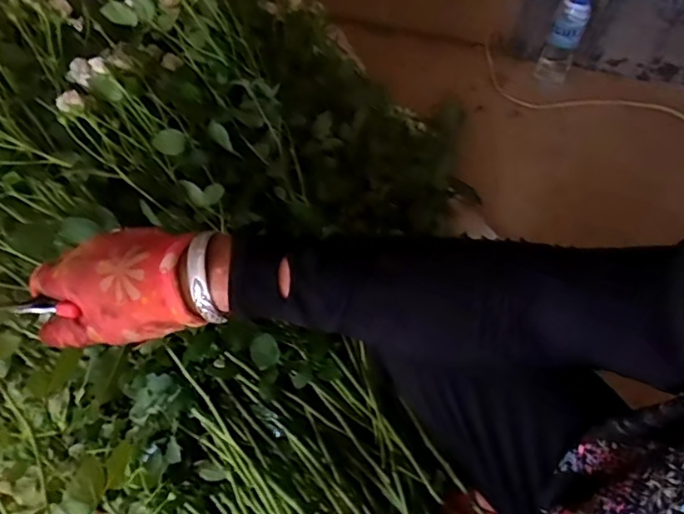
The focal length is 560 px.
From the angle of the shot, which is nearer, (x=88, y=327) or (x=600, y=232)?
(x=88, y=327)

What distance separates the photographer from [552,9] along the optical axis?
1.146 m

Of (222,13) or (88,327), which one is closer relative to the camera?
(88,327)

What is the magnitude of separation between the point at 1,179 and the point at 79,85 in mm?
119

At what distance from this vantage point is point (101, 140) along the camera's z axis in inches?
21.74

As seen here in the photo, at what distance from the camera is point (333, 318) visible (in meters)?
0.384

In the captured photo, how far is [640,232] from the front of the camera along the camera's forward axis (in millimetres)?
1127

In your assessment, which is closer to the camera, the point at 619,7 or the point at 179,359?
the point at 179,359

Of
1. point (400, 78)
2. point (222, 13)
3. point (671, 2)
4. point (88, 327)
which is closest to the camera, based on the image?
point (88, 327)

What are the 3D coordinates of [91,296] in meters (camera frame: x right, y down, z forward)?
(-0.161, 0.026, 0.366)

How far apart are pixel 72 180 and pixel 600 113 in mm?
1027

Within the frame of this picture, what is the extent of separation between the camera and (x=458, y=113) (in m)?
1.262

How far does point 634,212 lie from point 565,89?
11.80 inches

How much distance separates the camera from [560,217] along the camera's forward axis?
116.3 centimetres

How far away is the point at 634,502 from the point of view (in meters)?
0.274

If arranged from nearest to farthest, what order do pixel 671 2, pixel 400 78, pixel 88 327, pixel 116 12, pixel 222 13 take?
1. pixel 88 327
2. pixel 116 12
3. pixel 222 13
4. pixel 671 2
5. pixel 400 78

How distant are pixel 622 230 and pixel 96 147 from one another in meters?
0.996

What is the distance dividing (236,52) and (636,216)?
868 millimetres

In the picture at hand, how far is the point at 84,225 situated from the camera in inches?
20.75

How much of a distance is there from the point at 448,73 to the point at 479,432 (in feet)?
3.292

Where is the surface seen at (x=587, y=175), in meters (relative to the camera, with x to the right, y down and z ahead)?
(0.496, -0.164, 1.125)

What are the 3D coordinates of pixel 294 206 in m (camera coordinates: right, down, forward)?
(-0.049, -0.053, 0.596)

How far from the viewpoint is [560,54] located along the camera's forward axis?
1.139 metres
